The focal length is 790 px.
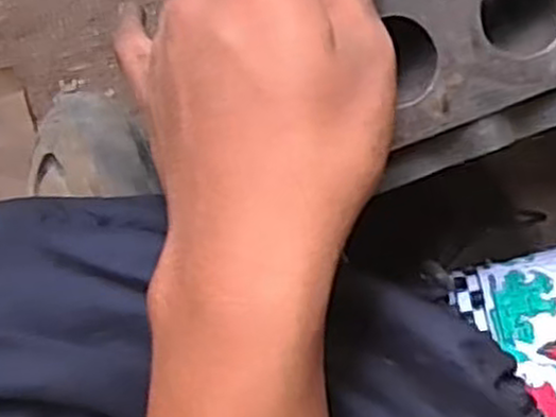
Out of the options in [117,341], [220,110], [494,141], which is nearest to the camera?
[220,110]

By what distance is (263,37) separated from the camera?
24.0cm

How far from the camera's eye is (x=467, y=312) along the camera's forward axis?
436mm

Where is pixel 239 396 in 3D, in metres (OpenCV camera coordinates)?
(-0.011, 0.053, 0.227)

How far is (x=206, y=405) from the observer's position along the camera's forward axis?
0.756 ft

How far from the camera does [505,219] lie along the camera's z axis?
0.493m

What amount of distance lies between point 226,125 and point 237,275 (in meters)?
0.045

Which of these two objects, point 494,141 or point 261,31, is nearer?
point 261,31

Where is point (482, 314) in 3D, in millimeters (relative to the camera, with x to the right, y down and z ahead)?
(104, 54, 435)

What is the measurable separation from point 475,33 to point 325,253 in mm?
138

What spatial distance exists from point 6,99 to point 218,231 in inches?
11.08

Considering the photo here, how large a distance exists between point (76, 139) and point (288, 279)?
183mm

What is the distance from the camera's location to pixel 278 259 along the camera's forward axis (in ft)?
0.754

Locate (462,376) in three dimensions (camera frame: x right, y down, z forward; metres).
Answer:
(0.075, 0.069, 0.349)

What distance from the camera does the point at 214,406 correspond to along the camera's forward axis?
0.750ft

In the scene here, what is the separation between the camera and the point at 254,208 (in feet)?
0.763

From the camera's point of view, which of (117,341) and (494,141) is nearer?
(117,341)

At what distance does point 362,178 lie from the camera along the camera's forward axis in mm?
241

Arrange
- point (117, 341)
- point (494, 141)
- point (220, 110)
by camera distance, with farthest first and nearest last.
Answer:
point (494, 141)
point (117, 341)
point (220, 110)

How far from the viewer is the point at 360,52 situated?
0.244 meters

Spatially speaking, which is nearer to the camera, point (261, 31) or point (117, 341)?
point (261, 31)

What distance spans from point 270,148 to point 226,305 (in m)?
0.048

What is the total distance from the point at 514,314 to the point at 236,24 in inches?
9.98
